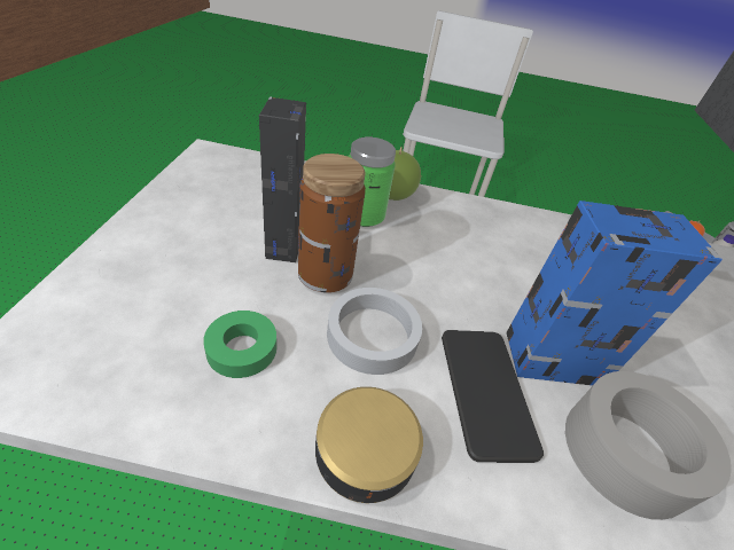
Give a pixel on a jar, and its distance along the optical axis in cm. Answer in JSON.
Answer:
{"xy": [329, 221], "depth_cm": 40.9}

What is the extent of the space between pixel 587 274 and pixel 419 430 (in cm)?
18.2

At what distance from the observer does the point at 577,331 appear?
14.98 inches

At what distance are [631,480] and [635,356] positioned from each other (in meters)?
0.19

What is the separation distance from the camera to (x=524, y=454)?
36.4cm

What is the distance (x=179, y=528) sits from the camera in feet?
3.43

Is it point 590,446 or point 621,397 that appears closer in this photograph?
point 590,446

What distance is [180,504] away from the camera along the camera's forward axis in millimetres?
1084

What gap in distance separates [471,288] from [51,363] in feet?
1.45

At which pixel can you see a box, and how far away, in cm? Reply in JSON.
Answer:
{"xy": [606, 291], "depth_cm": 34.5}

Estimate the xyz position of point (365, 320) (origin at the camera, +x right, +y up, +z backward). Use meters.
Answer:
(-0.002, -0.050, -0.462)

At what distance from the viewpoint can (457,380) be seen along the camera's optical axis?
1.344ft

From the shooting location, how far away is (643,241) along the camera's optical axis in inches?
12.66

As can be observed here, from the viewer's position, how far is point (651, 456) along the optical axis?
1.270 feet

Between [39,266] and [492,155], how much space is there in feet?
6.05

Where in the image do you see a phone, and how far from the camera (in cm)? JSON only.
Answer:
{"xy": [490, 399], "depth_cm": 40.0}

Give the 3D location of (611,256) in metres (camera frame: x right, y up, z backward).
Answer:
(0.186, 0.014, -0.320)

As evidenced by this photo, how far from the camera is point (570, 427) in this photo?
0.39 metres

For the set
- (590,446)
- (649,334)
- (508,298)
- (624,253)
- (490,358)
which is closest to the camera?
(624,253)

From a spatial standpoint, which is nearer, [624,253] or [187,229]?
[624,253]
